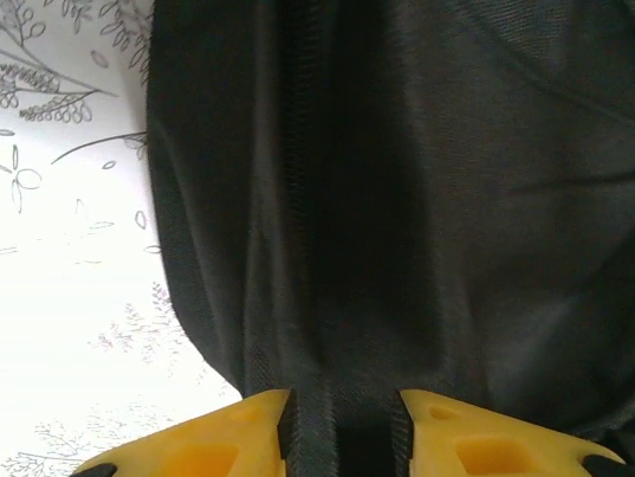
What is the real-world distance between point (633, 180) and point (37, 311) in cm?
25.8

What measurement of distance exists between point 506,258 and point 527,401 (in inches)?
3.07

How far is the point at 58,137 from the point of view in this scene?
150 millimetres

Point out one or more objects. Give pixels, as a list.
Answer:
- bag [432,169]

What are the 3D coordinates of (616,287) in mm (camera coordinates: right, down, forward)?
(154, 25, 228)

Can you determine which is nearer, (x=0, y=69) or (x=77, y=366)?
(x=0, y=69)

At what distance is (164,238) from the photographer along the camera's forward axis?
0.17m

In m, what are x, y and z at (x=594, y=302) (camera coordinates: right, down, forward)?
(0.141, 0.033, 0.226)

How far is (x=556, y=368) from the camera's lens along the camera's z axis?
0.740 feet

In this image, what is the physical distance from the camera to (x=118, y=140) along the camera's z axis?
16.0cm

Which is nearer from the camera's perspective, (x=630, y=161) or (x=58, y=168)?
(x=58, y=168)

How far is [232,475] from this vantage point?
0.06m

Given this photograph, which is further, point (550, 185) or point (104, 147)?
point (550, 185)

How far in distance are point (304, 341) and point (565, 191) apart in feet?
0.50

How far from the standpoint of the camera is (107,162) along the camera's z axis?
0.524ft

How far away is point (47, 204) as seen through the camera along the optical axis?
0.15m

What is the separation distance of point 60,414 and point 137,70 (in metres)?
0.13

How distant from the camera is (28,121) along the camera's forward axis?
145 millimetres
